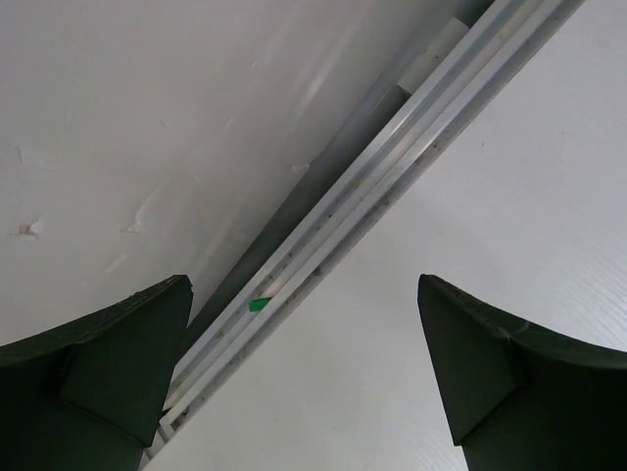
please estimate depth for the surface at (345, 145)
Report lengths in inches. A rough figure will do. Return JSON.
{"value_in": 14}
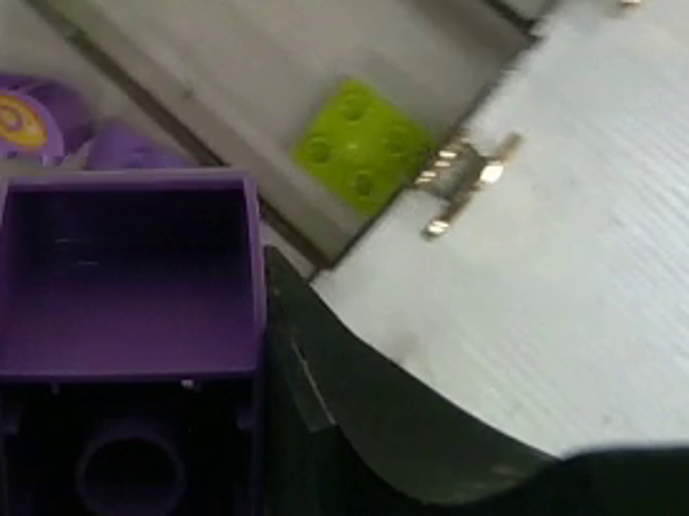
please estimate depth for the surface at (152, 401)
Report lengths in inches. A rough figure will do. Return JSON.
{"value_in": 5}
